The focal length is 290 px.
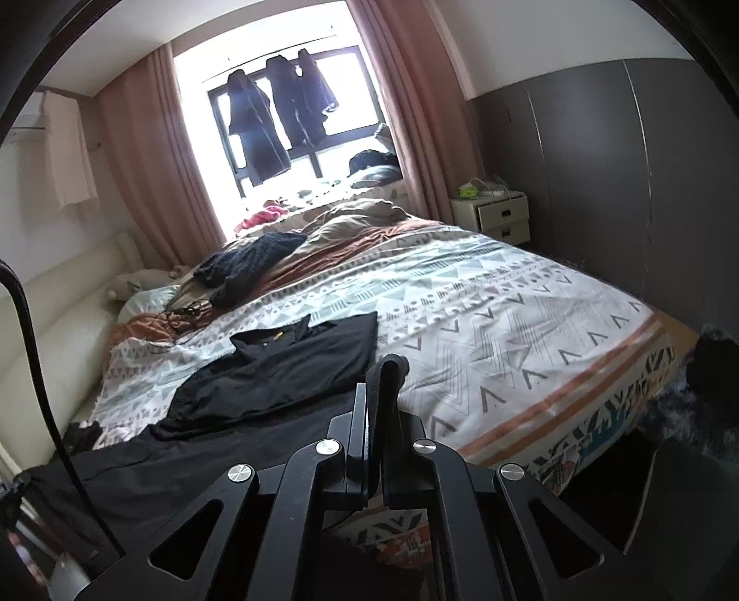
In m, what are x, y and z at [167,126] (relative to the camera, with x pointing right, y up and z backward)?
(-1.304, 1.214, -1.131)

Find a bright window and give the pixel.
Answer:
[350, 83]

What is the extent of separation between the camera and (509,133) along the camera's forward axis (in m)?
1.359

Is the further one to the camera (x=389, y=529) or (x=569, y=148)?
(x=569, y=148)

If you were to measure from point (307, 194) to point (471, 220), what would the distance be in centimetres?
131.9

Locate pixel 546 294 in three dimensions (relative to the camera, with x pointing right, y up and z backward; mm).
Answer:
(359, 50, -511)

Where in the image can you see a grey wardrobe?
(599, 175)

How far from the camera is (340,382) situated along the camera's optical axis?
46.9 centimetres

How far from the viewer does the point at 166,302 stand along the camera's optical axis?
1103 mm

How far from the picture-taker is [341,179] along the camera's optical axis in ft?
7.211

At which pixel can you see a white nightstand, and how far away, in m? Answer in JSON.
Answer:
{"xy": [498, 214], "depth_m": 1.480}

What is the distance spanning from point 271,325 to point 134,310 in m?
0.888

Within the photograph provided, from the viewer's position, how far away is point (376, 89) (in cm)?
210.8

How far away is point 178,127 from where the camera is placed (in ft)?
3.816

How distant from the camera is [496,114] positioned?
1366 mm

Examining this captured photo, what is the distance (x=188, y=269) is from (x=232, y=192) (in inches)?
45.22

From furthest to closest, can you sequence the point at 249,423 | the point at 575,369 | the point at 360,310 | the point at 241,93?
the point at 241,93 > the point at 360,310 > the point at 249,423 > the point at 575,369

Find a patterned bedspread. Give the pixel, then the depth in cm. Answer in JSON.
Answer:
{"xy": [485, 297], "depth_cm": 57.7}

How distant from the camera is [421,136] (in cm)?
149.3

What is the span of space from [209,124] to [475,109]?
7.600ft

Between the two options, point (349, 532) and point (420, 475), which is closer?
point (420, 475)
